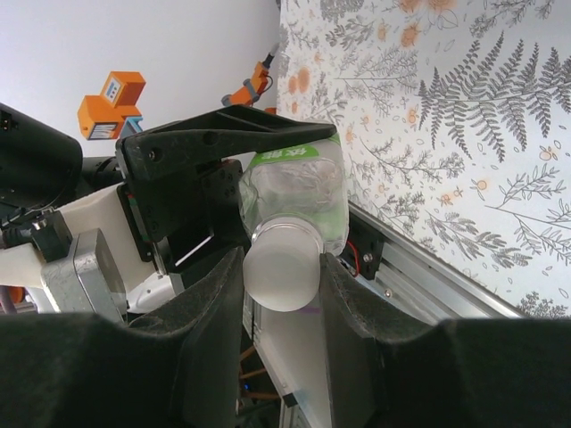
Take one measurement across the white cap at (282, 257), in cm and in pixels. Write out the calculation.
Real size ≈ 3.9 cm
Edge pixels: (278, 310), (286, 218)
Size in the image = √((286 - 278)² + (310 - 218)²) = 92 px
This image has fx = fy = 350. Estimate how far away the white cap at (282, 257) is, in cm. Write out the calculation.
Distance = focal length × real size / size in the image = 350 × 3.9 / 92 = 14.8 cm
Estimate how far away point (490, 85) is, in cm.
29.1
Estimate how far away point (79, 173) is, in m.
0.234
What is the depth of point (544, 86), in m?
0.254
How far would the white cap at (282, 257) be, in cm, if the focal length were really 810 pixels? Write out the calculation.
Distance = focal length × real size / size in the image = 810 × 3.9 / 92 = 34.3 cm
